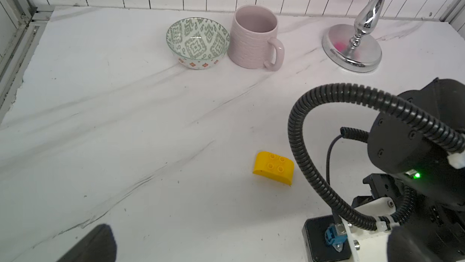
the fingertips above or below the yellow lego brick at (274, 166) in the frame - below
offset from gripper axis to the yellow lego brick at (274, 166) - 33 mm to the right, then 179 mm down
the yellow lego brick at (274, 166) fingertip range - 300 mm
